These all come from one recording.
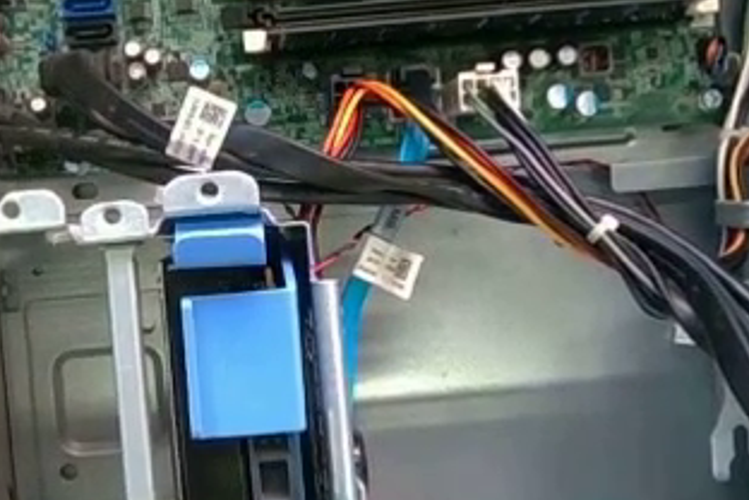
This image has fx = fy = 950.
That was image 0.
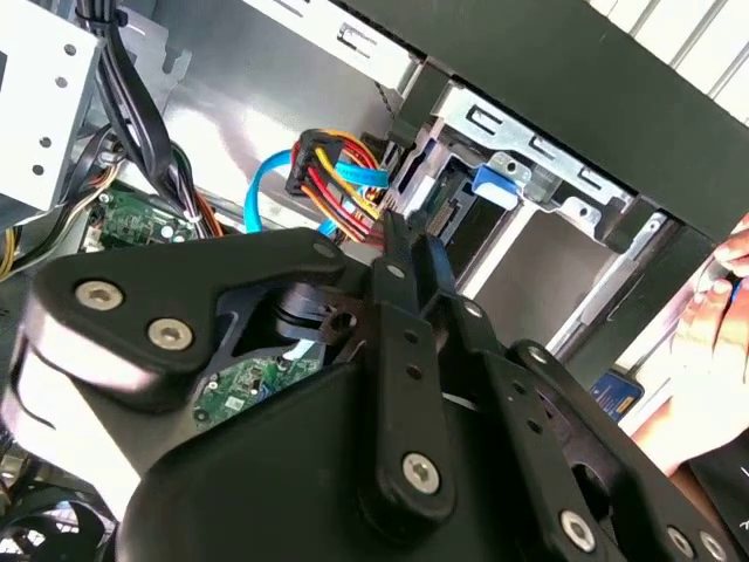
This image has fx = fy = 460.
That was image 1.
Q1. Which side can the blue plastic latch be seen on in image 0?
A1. Left.

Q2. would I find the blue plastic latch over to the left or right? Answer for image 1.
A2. Right.

